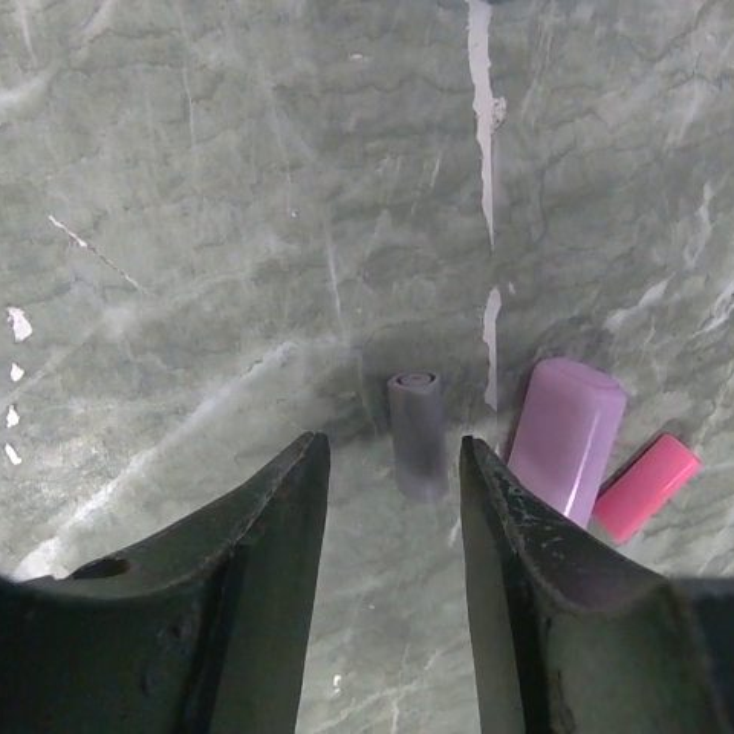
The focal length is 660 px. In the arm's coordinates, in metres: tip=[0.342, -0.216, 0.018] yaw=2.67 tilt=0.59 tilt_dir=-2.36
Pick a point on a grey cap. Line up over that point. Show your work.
Grey cap: pixel (418, 435)
Spot straight below the gripper: (388, 431)
Offset right in the picture ≈ 0.007 m
Offset up in the picture ≈ -0.001 m
Picture right, in the arm's axes = (cos(yaw), sin(yaw)) = (cos(2.67), sin(2.67)) = (-0.891, 0.454)
Picture up, in the arm's axes = (-sin(yaw), cos(yaw)) = (-0.454, -0.891)
Move = offset right · picture right + offset up · picture up = 0.007 · (-0.891, 0.454) + (-0.001) · (-0.454, -0.891) = (-0.006, 0.004) m
Goal = tip + move = (0.342, -0.216) + (-0.006, 0.004) = (0.336, -0.212) m
Length of the move = √((-0.006)² + 0.004²) = 0.007 m
Already lined up (within 0.02 m)? 0.007 < 0.02, so yes
